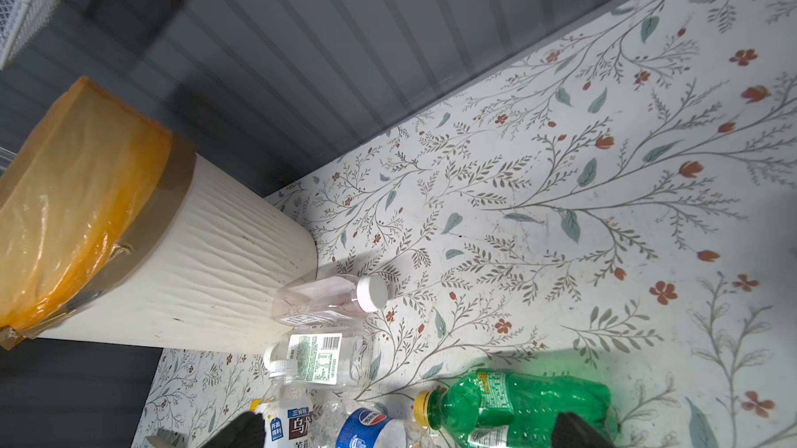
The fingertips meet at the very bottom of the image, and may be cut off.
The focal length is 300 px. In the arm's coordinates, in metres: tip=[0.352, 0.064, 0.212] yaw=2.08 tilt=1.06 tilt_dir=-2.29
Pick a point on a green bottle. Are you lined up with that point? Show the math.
Green bottle: pixel (519, 413)
Spot straight below the gripper: (525, 431)
Offset right in the picture ≈ -0.003 m
Offset up in the picture ≈ 0.012 m
Picture right, in the arm's axes = (cos(yaw), sin(yaw)) = (cos(2.08), sin(2.08)) = (-0.487, 0.873)
Picture up, in the arm's axes = (-sin(yaw), cos(yaw)) = (-0.873, -0.487)
Move = offset right × picture right + offset up × picture up = -0.003 × (-0.487, 0.873) + 0.012 × (-0.873, -0.487) = (-0.009, -0.008) m
Target = tip + move = (0.352, 0.064) + (-0.009, -0.008) = (0.343, 0.056) m
Length of the move = √((-0.009)² + (-0.008)²) = 0.012 m
Lined up (within 0.02 m)? 0.012 < 0.02, so yes
